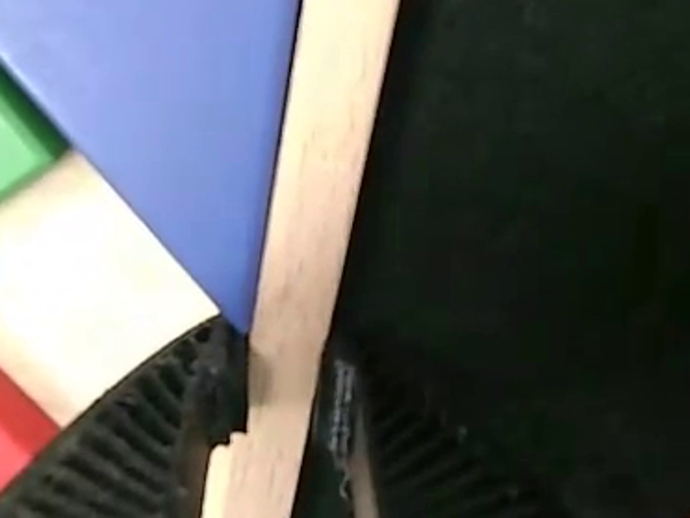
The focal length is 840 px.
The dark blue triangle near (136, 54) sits 10.0cm from the camera.
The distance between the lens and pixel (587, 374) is 11.9cm.
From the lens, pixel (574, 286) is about 11.2cm away.
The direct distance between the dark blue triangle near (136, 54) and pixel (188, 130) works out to 1.1cm.
